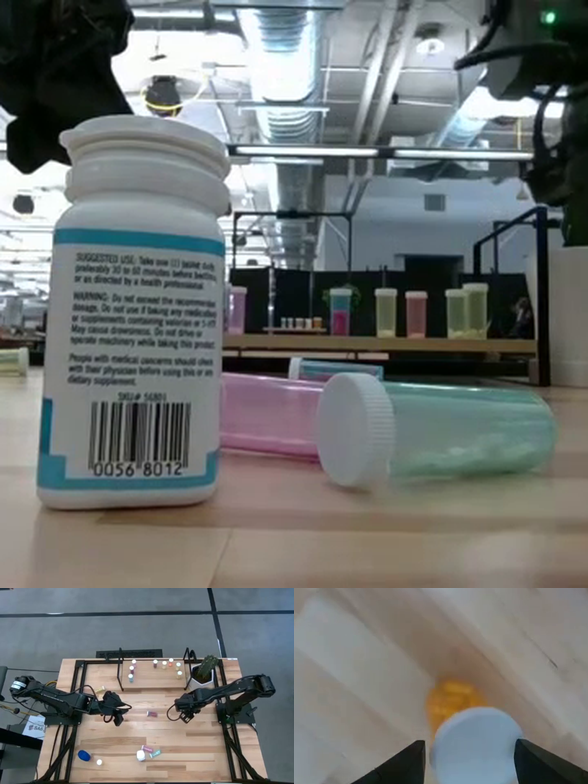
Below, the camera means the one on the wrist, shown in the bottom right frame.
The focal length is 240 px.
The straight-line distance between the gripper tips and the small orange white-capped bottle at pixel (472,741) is 0.004 m.
